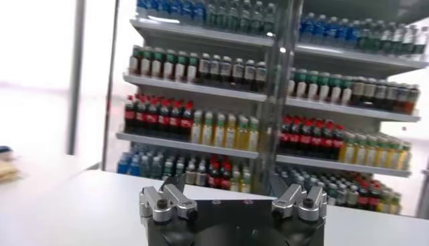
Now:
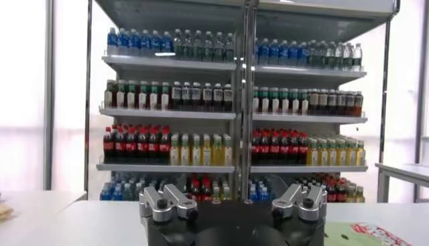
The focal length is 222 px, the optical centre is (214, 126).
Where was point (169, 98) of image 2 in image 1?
[196, 71]
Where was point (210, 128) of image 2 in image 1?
[236, 107]
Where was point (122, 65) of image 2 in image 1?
[149, 31]
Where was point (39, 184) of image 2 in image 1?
[61, 146]
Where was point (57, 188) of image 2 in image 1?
[78, 151]
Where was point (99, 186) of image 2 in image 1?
[117, 154]
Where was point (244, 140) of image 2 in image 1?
[272, 126]
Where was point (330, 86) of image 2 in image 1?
[379, 75]
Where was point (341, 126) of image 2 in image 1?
[383, 123]
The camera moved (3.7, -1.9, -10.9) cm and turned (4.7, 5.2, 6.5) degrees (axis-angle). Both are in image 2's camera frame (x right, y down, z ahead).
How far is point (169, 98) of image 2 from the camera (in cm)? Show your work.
Match in image 1: (196, 71)
Lens distortion: small
With the camera's turn undone = (196, 71) rotated by (-4.7, -5.2, -6.5) degrees = (171, 93)
Disparity in y = 93 - 98 = -5 px, too small to triangulate
Estimated depth ≈ 149.0 cm
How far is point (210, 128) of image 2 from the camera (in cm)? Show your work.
Match in image 1: (236, 107)
Lens distortion: small
With the camera's turn undone = (236, 107) rotated by (-4.7, -5.2, -6.5) degrees = (215, 124)
Disparity in x = 215 - 210 = 5 px, too small to triangulate
Estimated depth ≈ 178.6 cm
